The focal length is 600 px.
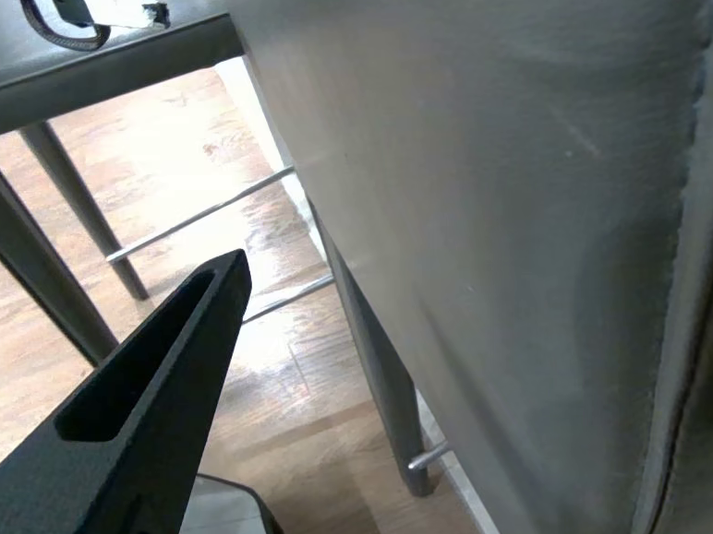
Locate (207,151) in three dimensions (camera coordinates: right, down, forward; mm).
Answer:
(-366, -288, 1559)

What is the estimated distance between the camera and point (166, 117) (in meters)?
1.752

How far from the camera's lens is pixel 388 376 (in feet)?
1.921

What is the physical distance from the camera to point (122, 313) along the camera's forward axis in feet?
4.007

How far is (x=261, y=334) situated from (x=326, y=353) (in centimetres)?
13.7

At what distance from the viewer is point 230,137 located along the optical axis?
1581 millimetres

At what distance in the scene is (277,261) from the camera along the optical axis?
119.7 centimetres

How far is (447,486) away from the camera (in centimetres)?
78.3

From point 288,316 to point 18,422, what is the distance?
0.512 metres

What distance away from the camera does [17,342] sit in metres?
1.274

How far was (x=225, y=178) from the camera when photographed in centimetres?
145.2

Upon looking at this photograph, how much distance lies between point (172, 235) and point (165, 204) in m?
0.128

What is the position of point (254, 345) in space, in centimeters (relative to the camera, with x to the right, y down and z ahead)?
(-17.3, 13.7, 106.1)

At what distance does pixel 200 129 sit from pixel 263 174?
1.096 ft

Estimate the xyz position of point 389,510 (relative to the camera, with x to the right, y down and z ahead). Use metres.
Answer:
(0.045, 0.324, 0.782)

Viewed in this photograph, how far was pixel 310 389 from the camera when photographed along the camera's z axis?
95.8 cm
